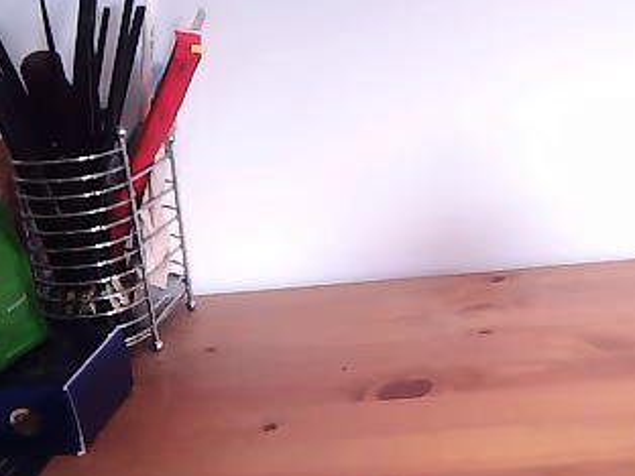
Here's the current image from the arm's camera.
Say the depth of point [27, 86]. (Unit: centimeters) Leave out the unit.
62.7
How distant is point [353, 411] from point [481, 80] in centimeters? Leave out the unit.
30.1
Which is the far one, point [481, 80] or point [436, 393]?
point [481, 80]
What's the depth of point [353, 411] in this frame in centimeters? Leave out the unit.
58.0
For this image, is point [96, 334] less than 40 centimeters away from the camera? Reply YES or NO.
NO
